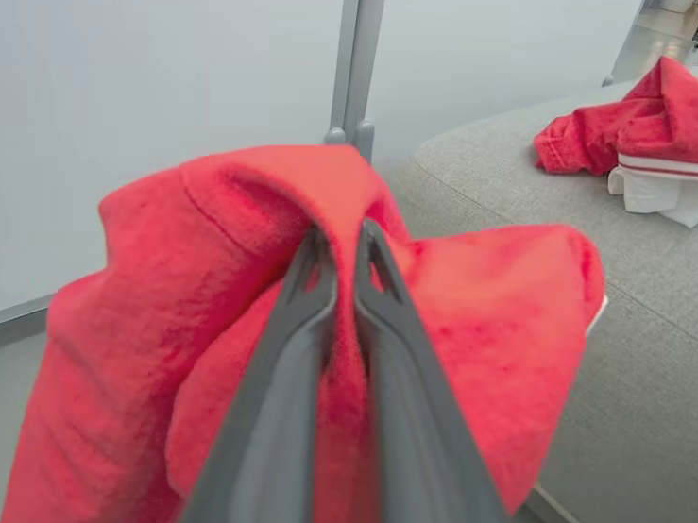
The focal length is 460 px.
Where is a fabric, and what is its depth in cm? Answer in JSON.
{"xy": [672, 137], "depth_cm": 36.2}
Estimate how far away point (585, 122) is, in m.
0.457
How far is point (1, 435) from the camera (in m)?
0.516
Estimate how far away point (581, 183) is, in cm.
44.5
